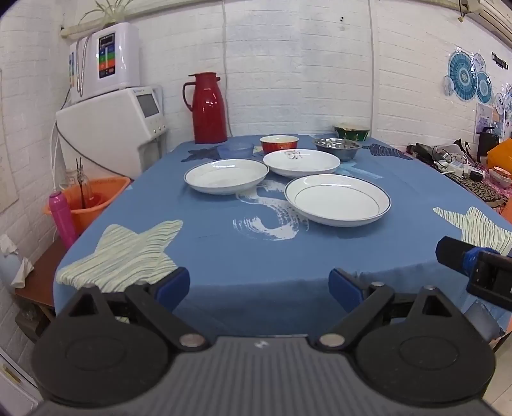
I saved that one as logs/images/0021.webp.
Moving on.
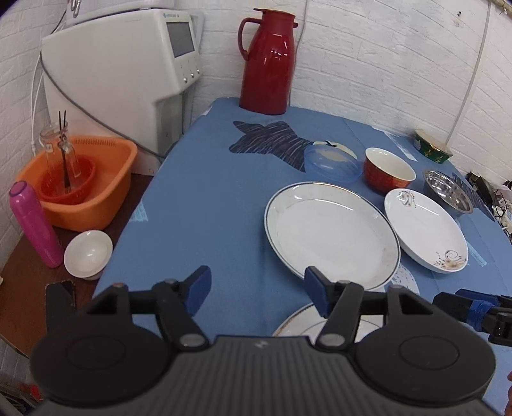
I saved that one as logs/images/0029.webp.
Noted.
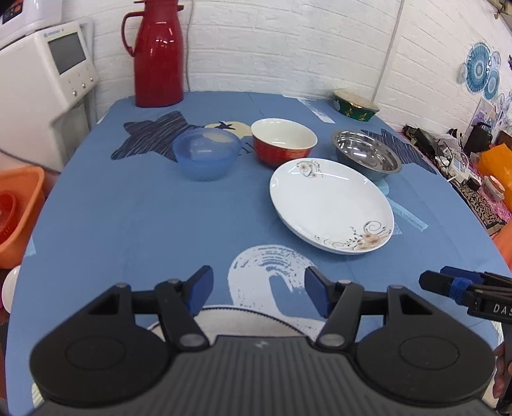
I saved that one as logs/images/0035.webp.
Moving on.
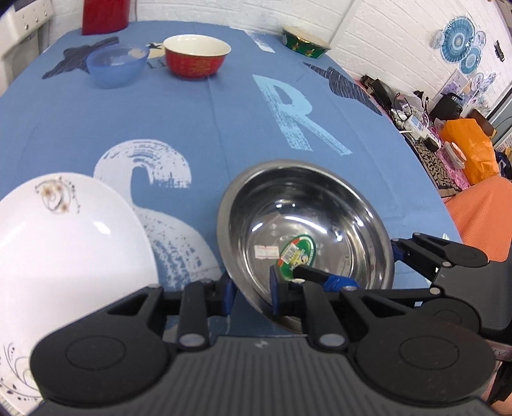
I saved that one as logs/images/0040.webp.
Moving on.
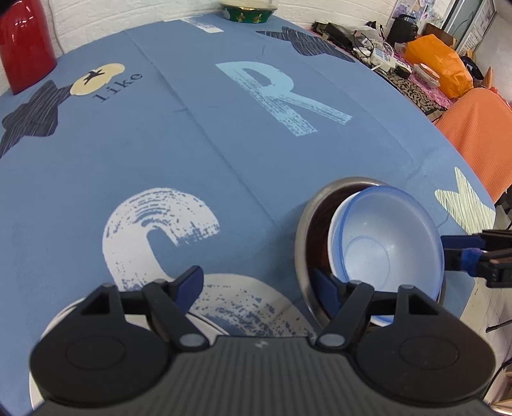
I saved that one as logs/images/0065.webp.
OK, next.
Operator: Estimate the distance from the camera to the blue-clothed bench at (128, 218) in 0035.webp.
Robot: 0.268 meters.
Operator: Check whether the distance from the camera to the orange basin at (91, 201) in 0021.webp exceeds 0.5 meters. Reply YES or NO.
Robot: YES.
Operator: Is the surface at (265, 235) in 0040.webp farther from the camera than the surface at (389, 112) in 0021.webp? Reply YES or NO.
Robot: NO.
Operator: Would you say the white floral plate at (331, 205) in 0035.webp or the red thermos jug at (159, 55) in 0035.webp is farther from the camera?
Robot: The red thermos jug.
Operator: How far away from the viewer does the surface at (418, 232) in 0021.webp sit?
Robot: 0.316 meters.
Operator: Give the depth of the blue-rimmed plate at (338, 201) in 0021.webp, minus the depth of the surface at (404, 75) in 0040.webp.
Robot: -0.476 meters.
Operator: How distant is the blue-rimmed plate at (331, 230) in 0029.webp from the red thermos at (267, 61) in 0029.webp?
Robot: 0.475 meters.
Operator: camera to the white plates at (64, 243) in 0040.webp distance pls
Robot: 0.137 meters.
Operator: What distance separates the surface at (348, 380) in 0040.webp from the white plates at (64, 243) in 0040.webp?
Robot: 0.200 meters.
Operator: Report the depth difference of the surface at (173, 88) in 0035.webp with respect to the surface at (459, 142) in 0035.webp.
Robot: -0.425 meters.
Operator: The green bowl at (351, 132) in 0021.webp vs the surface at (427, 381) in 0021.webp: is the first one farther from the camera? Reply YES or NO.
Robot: YES.
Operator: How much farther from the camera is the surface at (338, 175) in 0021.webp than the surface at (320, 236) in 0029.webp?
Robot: 0.158 meters.
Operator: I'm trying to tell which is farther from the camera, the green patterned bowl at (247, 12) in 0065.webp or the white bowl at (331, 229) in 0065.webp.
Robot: The green patterned bowl.
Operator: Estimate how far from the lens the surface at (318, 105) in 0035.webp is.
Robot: 0.692 meters.
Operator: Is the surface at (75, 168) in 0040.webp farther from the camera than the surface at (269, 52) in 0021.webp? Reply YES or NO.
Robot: NO.
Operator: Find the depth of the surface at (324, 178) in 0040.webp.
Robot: 0.203 meters.
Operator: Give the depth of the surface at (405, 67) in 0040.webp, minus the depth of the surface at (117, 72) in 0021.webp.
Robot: 0.182 meters.
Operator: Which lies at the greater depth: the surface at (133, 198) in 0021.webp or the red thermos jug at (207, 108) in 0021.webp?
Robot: The red thermos jug at (207, 108) in 0021.webp.
